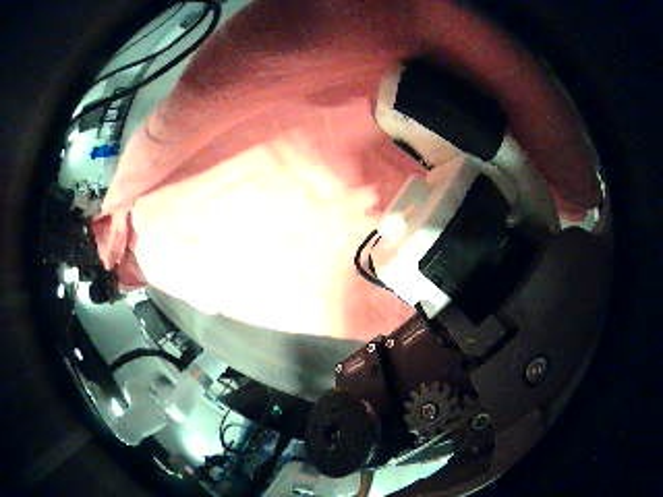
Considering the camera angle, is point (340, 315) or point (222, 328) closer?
point (340, 315)

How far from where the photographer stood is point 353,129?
0.306ft

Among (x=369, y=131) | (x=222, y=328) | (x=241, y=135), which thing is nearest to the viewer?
(x=369, y=131)

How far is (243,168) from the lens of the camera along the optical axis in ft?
0.40

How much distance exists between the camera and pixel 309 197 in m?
0.12

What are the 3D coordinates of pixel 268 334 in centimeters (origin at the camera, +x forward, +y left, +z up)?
(18.5, 7.8, -12.1)

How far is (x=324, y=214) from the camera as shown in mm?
116

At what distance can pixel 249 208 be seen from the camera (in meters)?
0.13

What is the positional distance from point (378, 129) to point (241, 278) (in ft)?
0.60

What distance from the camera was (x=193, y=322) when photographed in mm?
257

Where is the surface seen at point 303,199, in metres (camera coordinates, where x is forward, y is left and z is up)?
(0.116, 0.017, 0.034)

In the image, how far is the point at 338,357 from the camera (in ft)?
0.55

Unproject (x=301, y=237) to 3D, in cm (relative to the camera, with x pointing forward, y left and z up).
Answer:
(12.5, 2.0, 0.6)

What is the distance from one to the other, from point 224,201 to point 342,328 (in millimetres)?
170

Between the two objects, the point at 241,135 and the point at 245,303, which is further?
the point at 245,303

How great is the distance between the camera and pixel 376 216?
10.7cm

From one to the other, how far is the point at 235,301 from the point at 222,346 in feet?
0.64

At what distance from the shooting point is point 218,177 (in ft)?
0.42

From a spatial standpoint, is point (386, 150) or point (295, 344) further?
point (295, 344)

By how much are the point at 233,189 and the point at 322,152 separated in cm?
8.9

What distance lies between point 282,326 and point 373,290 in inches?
4.23

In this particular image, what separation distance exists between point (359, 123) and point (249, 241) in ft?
0.44

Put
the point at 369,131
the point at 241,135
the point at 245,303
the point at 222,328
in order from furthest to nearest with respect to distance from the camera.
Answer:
the point at 222,328
the point at 245,303
the point at 241,135
the point at 369,131
